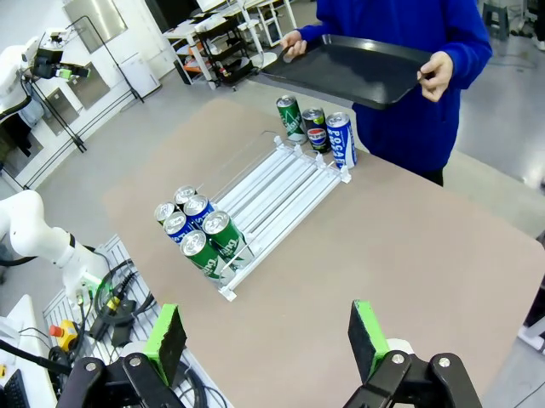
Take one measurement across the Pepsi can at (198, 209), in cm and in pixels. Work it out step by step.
Actual span ~ 5.1 cm
Opposite edges: (191, 219), (206, 198)
Span in the image = sqrt((206 - 191)**2 + (219 - 198)**2) = 26 px
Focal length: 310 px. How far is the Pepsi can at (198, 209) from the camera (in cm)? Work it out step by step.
Distance = focal length * actual span / span in the image = 310 * 5.1 / 26 = 60.8 cm
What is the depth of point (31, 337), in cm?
80.8
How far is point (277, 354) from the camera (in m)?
0.507
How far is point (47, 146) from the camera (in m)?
3.467
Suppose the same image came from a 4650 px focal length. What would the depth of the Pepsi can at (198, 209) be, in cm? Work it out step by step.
Distance = focal length * actual span / span in the image = 4650 * 5.1 / 26 = 912.1 cm
